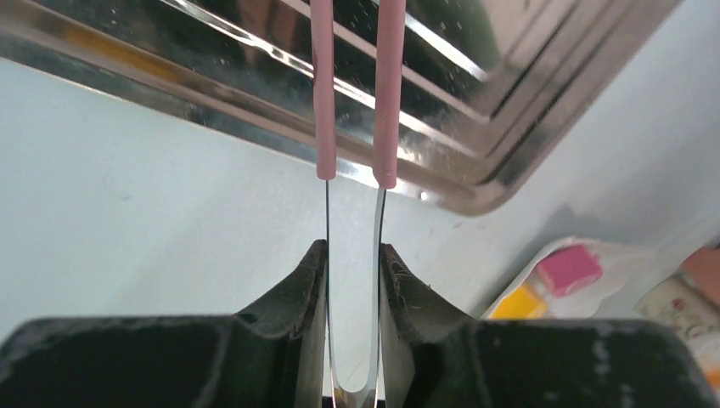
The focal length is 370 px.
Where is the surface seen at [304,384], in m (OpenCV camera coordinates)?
(-0.013, 0.039, 0.078)

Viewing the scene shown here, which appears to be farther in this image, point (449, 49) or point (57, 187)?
point (449, 49)

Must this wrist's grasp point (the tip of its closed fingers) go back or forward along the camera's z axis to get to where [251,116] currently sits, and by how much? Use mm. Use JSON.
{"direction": "forward", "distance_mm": 28}

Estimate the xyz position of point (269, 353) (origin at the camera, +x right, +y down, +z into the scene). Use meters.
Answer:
(-0.013, 0.020, 0.050)

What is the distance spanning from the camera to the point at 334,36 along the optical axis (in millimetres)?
173

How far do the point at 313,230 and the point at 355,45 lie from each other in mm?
121

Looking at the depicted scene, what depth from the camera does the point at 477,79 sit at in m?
0.221

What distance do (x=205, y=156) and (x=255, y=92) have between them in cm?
4.3

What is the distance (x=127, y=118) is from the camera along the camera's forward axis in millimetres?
162

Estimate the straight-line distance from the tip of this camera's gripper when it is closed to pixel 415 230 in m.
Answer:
0.147

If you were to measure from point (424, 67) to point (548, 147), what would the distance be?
0.129 metres

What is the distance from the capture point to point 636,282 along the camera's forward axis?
1.975ft

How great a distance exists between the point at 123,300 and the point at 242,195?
0.334 ft

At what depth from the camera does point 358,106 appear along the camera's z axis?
20.1 cm

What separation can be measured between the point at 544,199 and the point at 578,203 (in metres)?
0.056

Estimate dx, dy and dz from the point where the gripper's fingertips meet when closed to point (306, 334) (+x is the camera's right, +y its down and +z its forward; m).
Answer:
(-0.010, 0.010, -0.071)

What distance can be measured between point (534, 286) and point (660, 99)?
0.210 meters

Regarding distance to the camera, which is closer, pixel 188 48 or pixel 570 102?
pixel 188 48

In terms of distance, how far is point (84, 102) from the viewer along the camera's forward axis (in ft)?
0.498

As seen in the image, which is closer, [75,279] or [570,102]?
[75,279]

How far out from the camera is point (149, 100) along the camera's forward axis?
151 millimetres

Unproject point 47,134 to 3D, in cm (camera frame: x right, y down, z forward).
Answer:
(-13.4, -3.0, 15.4)

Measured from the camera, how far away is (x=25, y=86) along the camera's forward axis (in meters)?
0.141

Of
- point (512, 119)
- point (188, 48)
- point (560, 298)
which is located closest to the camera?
point (188, 48)

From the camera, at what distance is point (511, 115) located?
0.250 meters

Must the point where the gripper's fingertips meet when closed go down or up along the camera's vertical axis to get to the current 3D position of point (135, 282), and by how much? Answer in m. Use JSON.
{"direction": "down", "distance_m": 0.029}

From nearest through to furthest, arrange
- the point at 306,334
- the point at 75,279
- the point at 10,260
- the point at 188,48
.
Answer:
the point at 306,334, the point at 188,48, the point at 10,260, the point at 75,279
